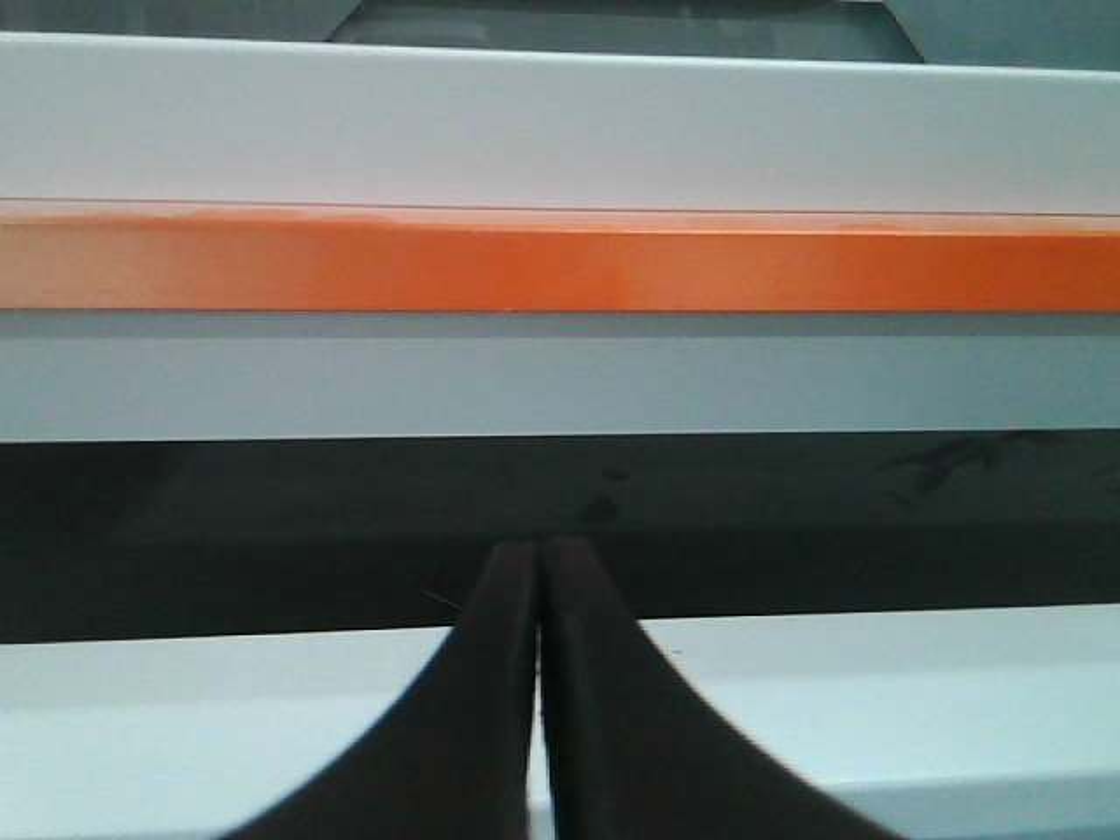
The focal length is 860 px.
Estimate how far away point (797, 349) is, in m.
0.234
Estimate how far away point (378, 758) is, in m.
0.068
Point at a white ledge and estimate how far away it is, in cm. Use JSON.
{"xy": [175, 716], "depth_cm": 22.7}
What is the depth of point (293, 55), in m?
0.199
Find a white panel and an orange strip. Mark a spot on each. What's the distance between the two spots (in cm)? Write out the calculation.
White panel: pixel (560, 123), depth ≈ 21.1 cm
Orange strip: pixel (560, 265), depth ≈ 20.1 cm
Gap across the image ≈ 3.6 cm
Depth gap = 21.1 - 20.1 = 1.0 cm
Total distance = √(gap across the image² + depth gap²) = √(3.6² + 1.0²) = 3.7 cm
